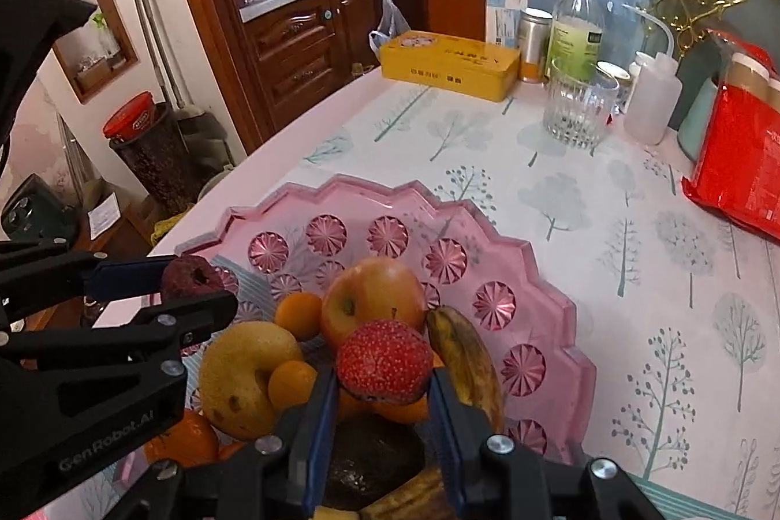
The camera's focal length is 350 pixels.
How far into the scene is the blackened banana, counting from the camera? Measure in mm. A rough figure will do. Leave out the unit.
176
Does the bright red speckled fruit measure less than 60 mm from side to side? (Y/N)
Y
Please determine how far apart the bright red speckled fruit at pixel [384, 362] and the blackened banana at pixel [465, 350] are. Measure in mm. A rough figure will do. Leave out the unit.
80
